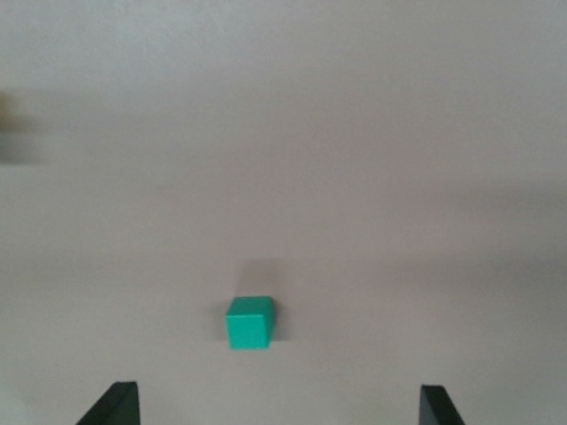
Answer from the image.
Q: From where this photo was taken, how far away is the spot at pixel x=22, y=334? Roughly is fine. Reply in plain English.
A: The photo places the spot at pixel x=22, y=334 at a depth of 27 inches.
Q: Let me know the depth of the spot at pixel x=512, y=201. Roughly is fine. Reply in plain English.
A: The depth at the spot at pixel x=512, y=201 is 22 inches.
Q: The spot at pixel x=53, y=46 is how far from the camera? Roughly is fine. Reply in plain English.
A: Seen from the camera, the spot at pixel x=53, y=46 lies at a depth of 22 inches.
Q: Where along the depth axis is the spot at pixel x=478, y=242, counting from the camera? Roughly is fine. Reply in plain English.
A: In camera coordinates, the spot at pixel x=478, y=242 has a depth of 22 inches.
